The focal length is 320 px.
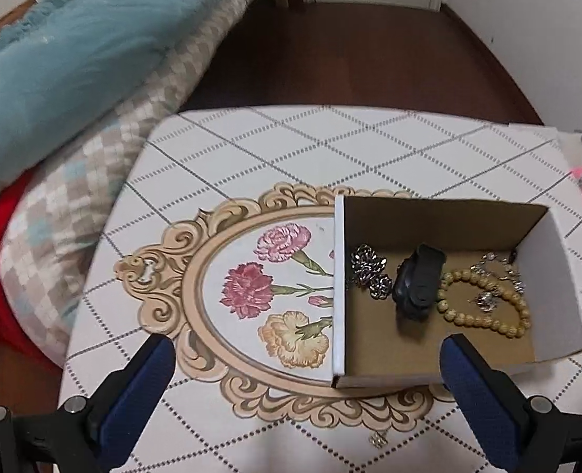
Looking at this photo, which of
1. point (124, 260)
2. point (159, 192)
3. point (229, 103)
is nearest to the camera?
point (124, 260)

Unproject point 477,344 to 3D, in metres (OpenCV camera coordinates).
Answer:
(0.143, 0.083, 0.209)

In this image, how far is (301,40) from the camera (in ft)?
4.439

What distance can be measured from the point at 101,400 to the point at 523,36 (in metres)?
1.500

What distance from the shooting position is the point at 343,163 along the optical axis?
1.035 feet

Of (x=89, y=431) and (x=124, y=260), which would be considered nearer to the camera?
(x=89, y=431)

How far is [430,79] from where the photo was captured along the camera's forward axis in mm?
1131

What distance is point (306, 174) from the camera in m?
0.312

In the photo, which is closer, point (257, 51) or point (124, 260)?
point (124, 260)

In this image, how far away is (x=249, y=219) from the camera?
0.289m

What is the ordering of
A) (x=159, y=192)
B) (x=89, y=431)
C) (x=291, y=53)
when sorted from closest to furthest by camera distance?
(x=89, y=431), (x=159, y=192), (x=291, y=53)

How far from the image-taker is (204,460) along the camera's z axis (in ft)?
0.604

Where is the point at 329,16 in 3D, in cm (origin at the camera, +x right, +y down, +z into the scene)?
(20.4, -127.3, 153.4)

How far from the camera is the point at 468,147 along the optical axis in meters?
0.319

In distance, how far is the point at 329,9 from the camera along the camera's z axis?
5.263 feet

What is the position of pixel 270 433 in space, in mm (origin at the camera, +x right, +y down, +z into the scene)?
(-15, 136, 194)

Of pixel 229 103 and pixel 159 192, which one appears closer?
pixel 159 192

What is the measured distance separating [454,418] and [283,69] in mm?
1315

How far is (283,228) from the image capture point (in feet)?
0.921

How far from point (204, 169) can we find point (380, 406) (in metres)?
0.277

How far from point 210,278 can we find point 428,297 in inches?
6.69

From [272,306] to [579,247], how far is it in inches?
12.66

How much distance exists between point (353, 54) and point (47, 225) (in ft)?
4.469
